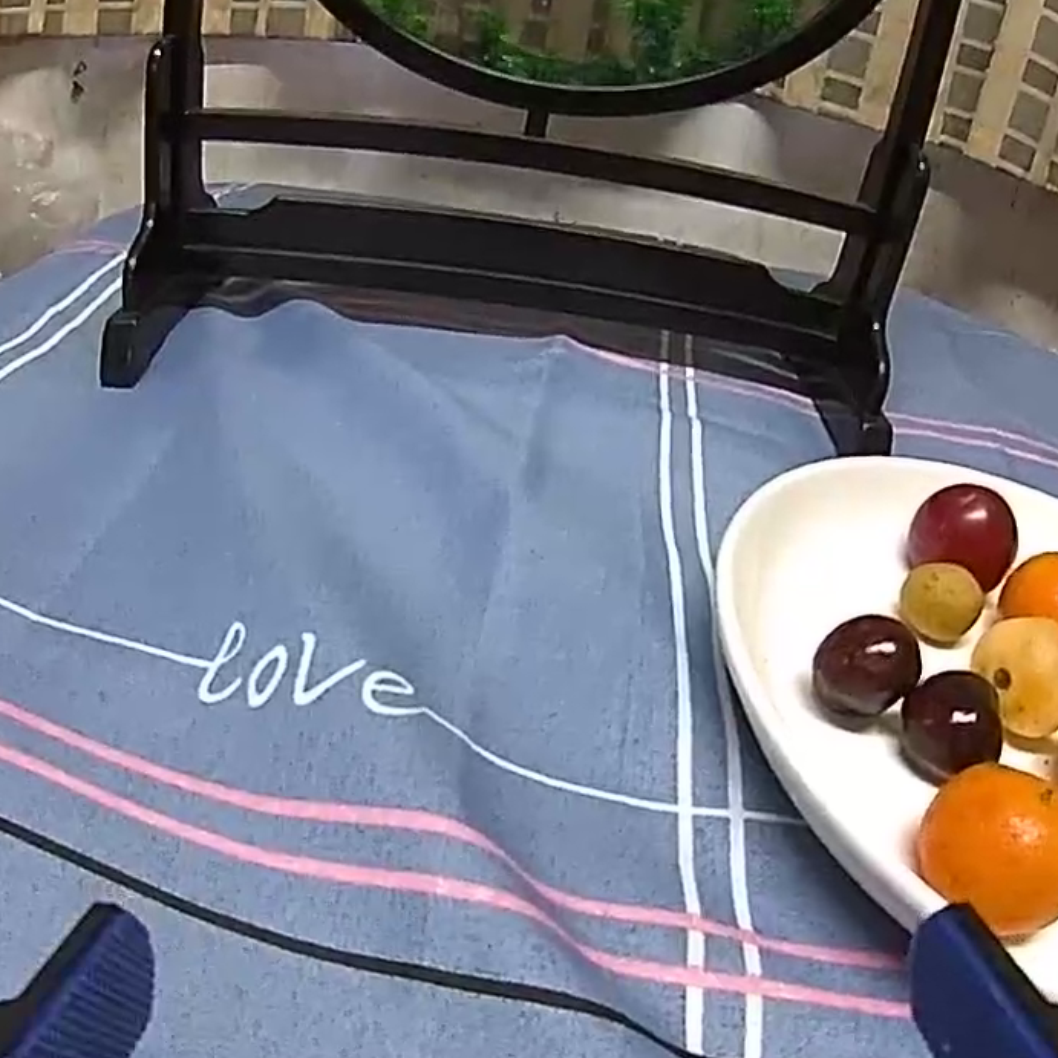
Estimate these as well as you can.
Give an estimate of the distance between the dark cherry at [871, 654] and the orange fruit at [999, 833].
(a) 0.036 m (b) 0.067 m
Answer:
(b)
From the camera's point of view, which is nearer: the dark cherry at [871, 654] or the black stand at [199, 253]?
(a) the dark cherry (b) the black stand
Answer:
(a)
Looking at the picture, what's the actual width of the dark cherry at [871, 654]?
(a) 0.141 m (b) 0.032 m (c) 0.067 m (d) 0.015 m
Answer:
(b)
